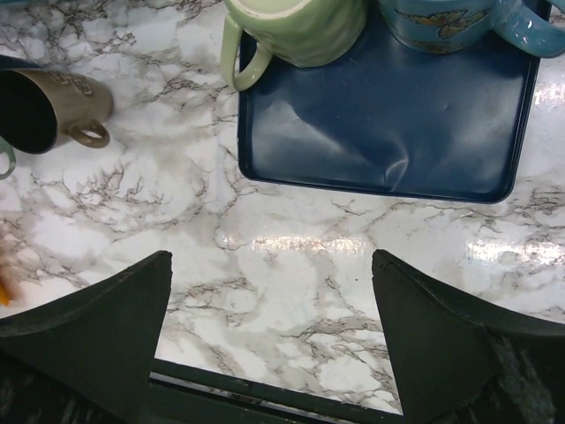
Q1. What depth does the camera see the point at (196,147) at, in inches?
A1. 13.2in.

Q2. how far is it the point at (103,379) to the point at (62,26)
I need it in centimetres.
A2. 40.5cm.

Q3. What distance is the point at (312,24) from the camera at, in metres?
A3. 0.200m.

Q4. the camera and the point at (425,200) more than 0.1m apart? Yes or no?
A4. Yes.

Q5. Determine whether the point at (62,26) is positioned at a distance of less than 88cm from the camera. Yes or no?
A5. Yes.

